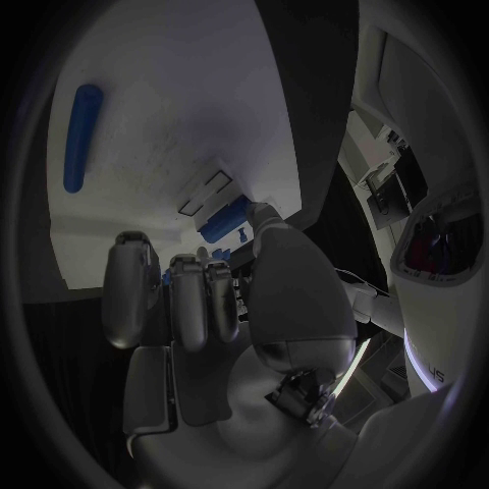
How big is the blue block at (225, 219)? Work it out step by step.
Real size ≈ 6.2 cm
Edges: (202, 236), (250, 203)
Apparent size = √((250 - 202)² + (236 - 203)²) = 58 px
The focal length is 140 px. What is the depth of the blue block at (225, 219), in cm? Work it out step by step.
Depth = focal length × real size / apparent size = 140 × 6.2 / 58 = 15.0 cm
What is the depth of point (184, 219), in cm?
16.0
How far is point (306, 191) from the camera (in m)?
0.241
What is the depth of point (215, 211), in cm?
14.2
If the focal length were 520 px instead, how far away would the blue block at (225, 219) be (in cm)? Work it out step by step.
Depth = focal length × real size / apparent size = 520 × 6.2 / 58 = 55.6 cm
